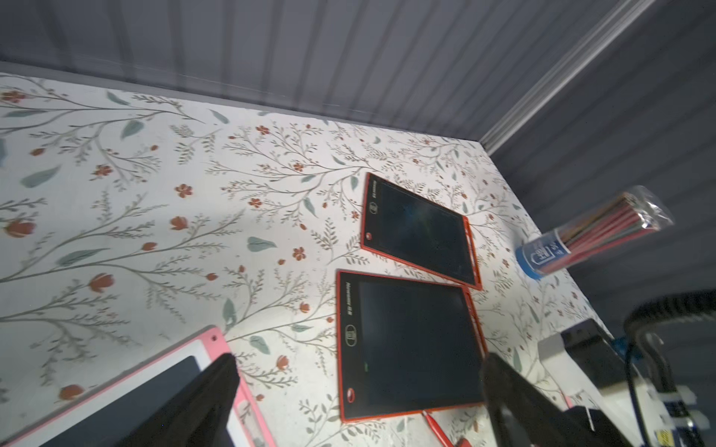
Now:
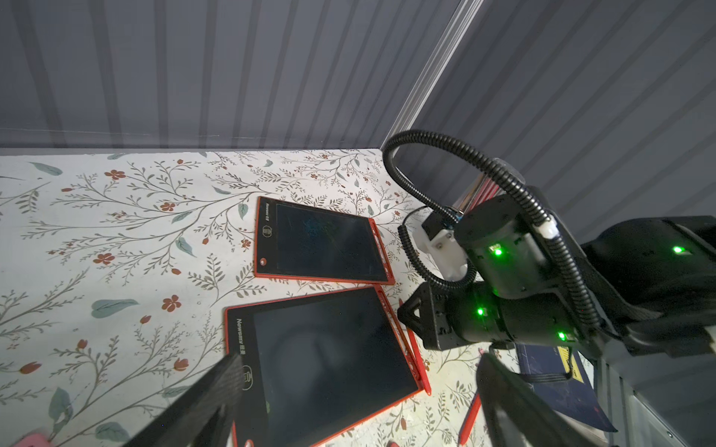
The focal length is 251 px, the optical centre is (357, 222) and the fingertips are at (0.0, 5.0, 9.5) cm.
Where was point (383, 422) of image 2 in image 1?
[458, 417]
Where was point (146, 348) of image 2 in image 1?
[281, 285]
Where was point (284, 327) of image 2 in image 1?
[382, 302]
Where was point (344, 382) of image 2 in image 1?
[427, 367]
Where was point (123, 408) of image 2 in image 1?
[266, 328]
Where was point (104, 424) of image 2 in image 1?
[255, 336]
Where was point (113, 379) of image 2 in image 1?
[260, 303]
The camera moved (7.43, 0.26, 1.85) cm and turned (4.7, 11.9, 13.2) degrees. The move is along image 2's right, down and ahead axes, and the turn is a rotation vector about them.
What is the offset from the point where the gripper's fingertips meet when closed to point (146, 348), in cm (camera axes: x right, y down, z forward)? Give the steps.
In image 1: (281, 285)
Lens distortion: small
With the camera's turn undone = (281, 285) rotated by (-4.7, -11.9, -13.2) degrees = (238, 338)
Disparity in x = 238 - 146 = 92 px
Pixels from centre = 238 - 357 = -119 px
Depth = (focal length × move right - pixels from centre × move ahead) / disparity = (251 × 7.43 - (-119) × 1.85) / 92 = (1864.93 - (-220.15)) / 92 = 2085.08 / 92 = 22.7 cm
Right of the camera ≈ -19.2 cm
Down from the camera ≈ 10.6 cm
Offset = (right, down, depth) - fingertips = (-19.2, 10.6, 22.7) - (0.0, 5.0, 9.5) = (-19.2, 5.6, 13.2) cm
If I closed now, would that point be between the fingertips? no
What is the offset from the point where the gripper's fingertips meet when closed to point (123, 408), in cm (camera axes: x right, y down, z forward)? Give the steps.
In image 1: (266, 328)
Lens distortion: small
With the camera's turn undone = (266, 328) rotated by (-4.7, -11.9, -13.2) degrees = (230, 392)
Disparity in x = 230 - 123 = 107 px
Pixels from centre = 230 - 357 = -127 px
Depth = (focal length × move right - pixels from centre × move ahead) / disparity = (251 × 7.43 - (-127) × 1.85) / 107 = (1864.93 - (-234.95)) / 107 = 2099.88 / 107 = 19.6 cm
Right of the camera ≈ -18.3 cm
Down from the camera ≈ 13.6 cm
Offset = (right, down, depth) - fingertips = (-18.3, 13.6, 19.6) - (0.0, 5.0, 9.5) = (-18.3, 8.6, 10.1) cm
If I closed now, would that point be between the fingertips? no
